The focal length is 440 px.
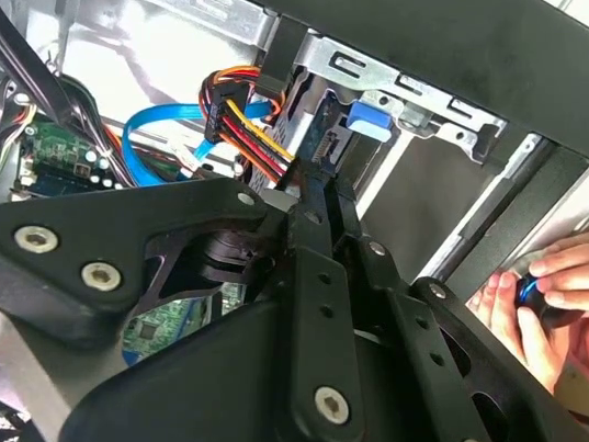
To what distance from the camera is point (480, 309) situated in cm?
45.1

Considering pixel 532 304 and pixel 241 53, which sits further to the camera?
pixel 532 304

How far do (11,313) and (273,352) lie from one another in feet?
0.138

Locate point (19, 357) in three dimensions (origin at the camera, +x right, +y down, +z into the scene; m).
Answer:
(-0.042, 0.021, 0.065)

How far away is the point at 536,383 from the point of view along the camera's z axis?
9.7 cm

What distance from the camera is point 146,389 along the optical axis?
0.197 ft

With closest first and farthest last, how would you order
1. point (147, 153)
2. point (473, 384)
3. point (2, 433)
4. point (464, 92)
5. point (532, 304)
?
point (473, 384) → point (464, 92) → point (147, 153) → point (2, 433) → point (532, 304)

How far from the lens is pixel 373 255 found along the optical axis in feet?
0.400

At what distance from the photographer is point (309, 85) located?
0.189 meters

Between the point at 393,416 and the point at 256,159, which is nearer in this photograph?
the point at 393,416

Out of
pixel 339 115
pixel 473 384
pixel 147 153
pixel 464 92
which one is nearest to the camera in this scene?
pixel 473 384

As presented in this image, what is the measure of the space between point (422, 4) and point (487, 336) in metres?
0.096

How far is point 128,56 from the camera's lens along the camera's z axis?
0.966 ft

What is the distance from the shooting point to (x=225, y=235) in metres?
0.105

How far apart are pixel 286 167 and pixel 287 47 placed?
4.0 cm

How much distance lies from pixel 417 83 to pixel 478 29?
0.080 ft

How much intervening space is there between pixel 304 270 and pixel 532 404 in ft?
0.176

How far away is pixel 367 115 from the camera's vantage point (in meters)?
0.164

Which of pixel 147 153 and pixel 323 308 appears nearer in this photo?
pixel 323 308

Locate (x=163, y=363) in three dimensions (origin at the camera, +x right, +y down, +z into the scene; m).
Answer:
(-0.020, 0.021, 0.065)

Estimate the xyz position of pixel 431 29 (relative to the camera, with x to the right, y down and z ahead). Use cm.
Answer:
(4.2, -5.9, 13.4)

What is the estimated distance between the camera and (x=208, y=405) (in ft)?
0.206
